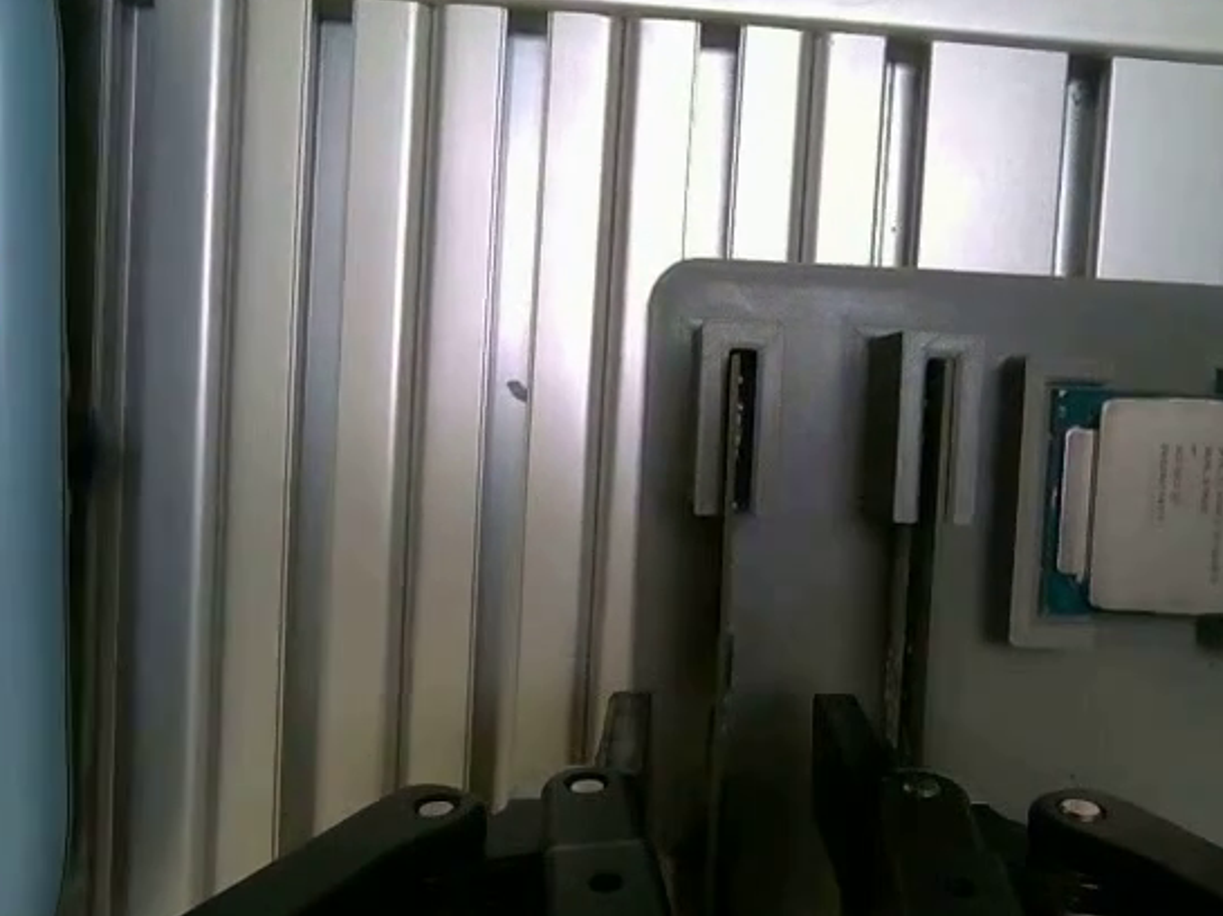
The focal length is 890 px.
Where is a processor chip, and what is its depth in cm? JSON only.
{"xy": [1188, 465], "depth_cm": 17.0}
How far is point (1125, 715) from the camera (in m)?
0.19
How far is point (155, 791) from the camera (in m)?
0.18
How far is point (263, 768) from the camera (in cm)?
18.6
